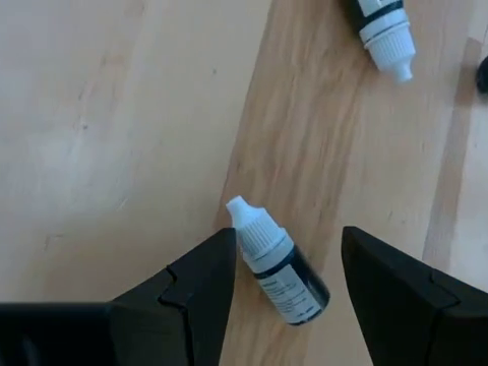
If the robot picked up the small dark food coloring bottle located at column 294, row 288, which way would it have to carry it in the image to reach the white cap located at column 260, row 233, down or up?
up
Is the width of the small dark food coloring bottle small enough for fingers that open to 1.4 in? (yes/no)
yes
